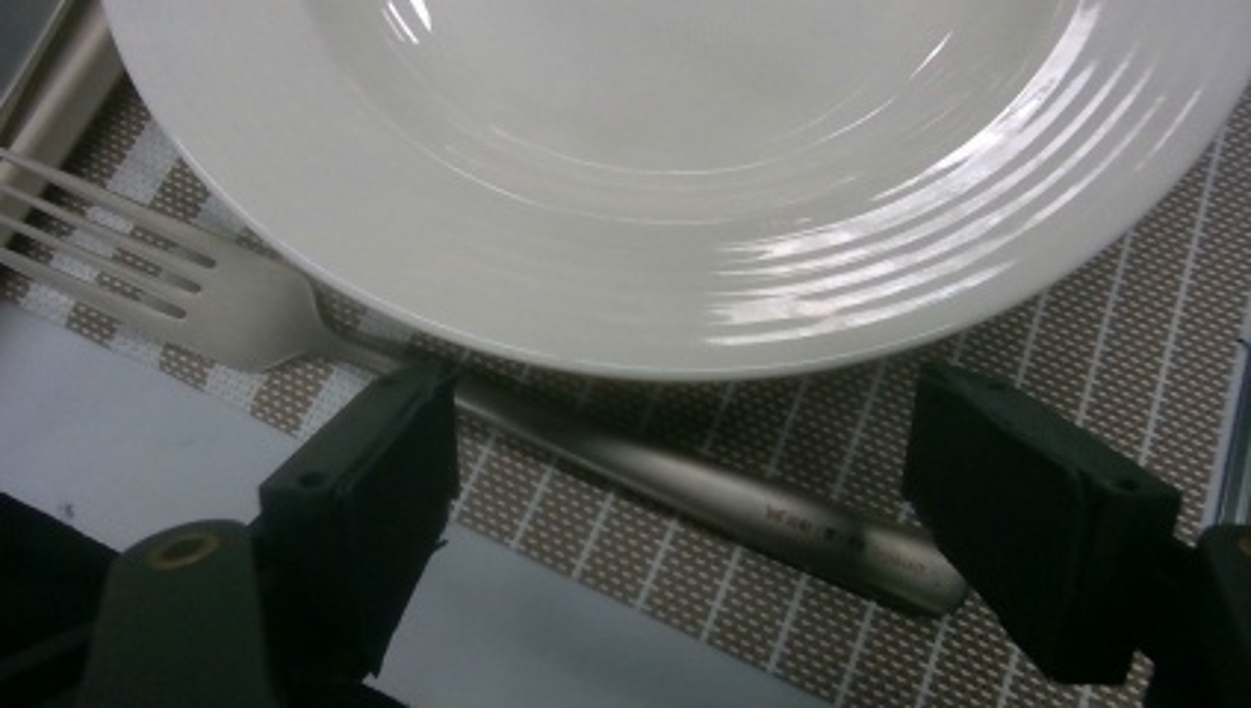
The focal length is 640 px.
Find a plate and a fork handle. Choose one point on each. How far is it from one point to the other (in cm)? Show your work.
Plate: at (665, 178), depth ≈ 12.2 cm
Fork handle: at (694, 491), depth ≈ 11.6 cm
Offset in the image plane ≈ 5.8 cm
Depth offset = 12.2 − 11.6 = 0.6 cm
Total distance = √(offset in the image plane² + depth offset²) = √(5.8² + 0.6²) = 5.8 cm
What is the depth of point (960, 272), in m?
0.10
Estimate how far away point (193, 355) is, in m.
0.13
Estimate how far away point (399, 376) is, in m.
0.09
